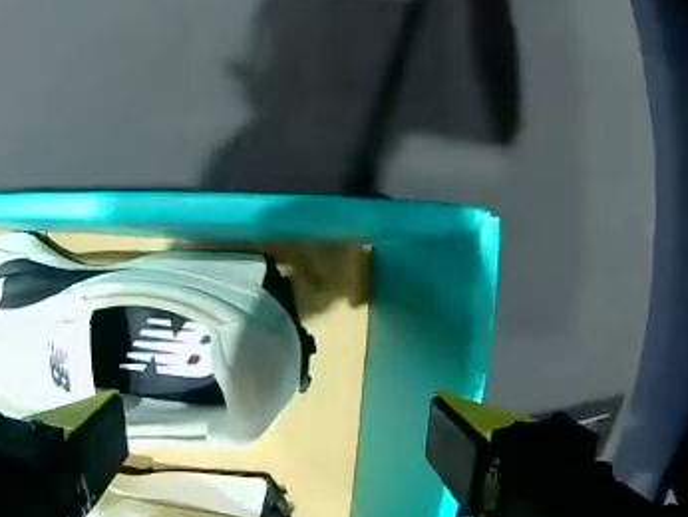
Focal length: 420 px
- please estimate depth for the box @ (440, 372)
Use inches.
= 6.2
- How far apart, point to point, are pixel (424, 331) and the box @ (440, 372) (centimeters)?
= 2.4
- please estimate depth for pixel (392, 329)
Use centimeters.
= 22.0
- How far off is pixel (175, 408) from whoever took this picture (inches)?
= 7.3
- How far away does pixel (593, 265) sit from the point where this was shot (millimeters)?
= 307
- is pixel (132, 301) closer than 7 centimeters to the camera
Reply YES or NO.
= NO
